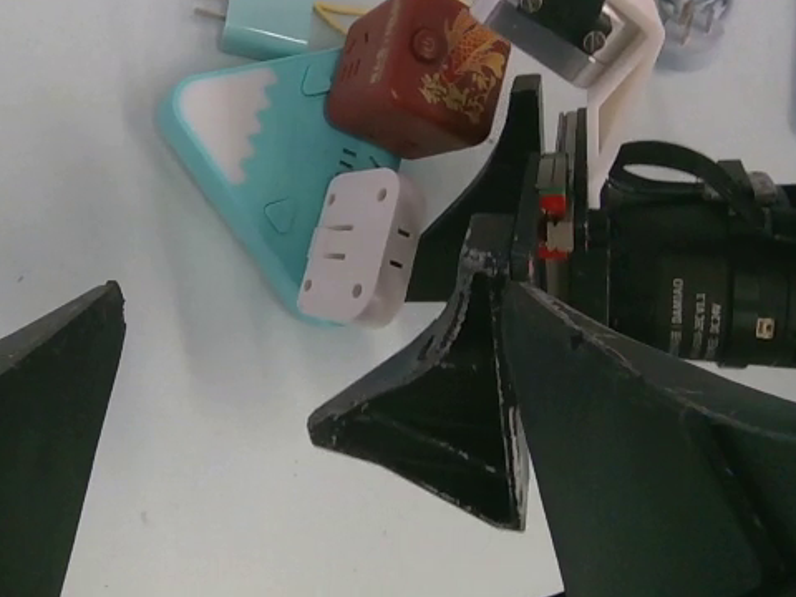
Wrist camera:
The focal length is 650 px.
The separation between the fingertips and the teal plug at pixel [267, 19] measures 21 centimeters.
